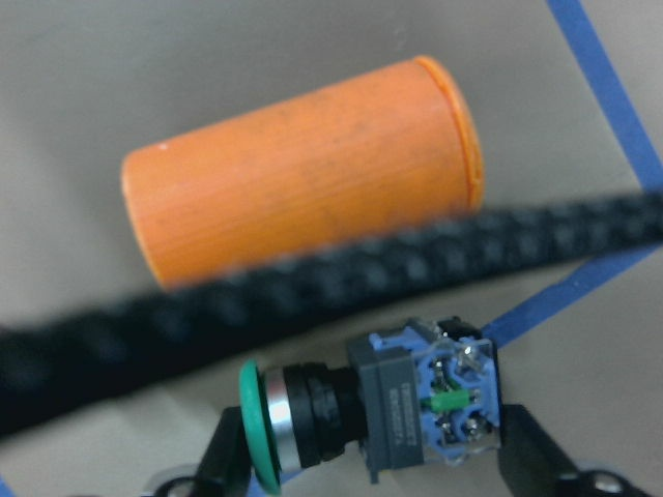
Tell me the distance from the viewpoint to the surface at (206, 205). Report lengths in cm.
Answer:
Approximately 10.7 cm.
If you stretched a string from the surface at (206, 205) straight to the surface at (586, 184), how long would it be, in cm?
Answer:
~12.6 cm
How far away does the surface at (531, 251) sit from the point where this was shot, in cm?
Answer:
Approximately 16.0 cm.
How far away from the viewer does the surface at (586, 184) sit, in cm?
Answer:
Its depth is about 16.2 cm.
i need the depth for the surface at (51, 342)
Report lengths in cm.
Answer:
12.8 cm from the camera.
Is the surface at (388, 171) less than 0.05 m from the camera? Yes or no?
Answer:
no
